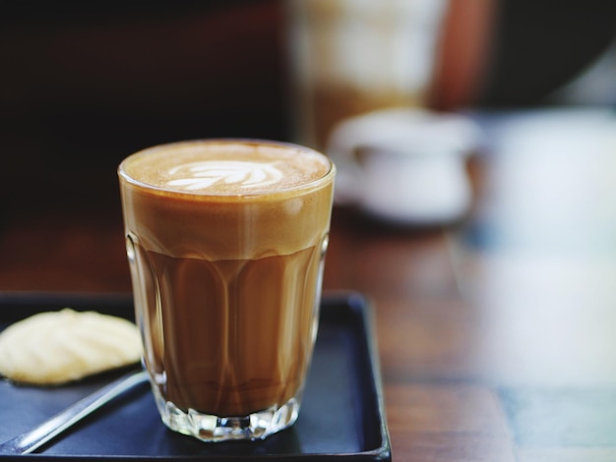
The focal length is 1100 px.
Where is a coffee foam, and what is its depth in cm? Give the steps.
Position in the image: (226, 201)
Opposite edges: (124, 201), (331, 199)
Span in pixels = sqrt((331 - 124)^2 + (201 - 199)^2) = 207 px
True span: about 7.3 cm
Depth = focal length * true span / span in pixels = 1100 * 7.3 / 207 = 38.8 cm
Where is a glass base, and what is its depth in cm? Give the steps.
Position in the image: (228, 424)
Opposite edges: (162, 421), (293, 422)
Span in pixels = sqrt((293 - 162)^2 + (422 - 421)^2) = 131 px
True span: about 4.9 cm
Depth = focal length * true span / span in pixels = 1100 * 4.9 / 131 = 41.1 cm
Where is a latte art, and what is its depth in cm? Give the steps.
Position in the image: (223, 174)
Opposite edges: (169, 176), (281, 172)
Span in pixels = sqrt((281 - 169)^2 + (176 - 172)^2) = 112 px
True span: about 4.1 cm
Depth = focal length * true span / span in pixels = 1100 * 4.1 / 112 = 40.3 cm
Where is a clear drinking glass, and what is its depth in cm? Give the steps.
Position in the image: (227, 278)
Opposite edges: (224, 140), (227, 437)
Span in pixels = sqrt((227 - 224)^2 + (437 - 140)^2) = 297 px
True span: about 10.9 cm
Depth = focal length * true span / span in pixels = 1100 * 10.9 / 297 = 40.4 cm
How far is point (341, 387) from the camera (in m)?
0.44
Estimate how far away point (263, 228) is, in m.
0.38
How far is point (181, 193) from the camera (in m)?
0.37
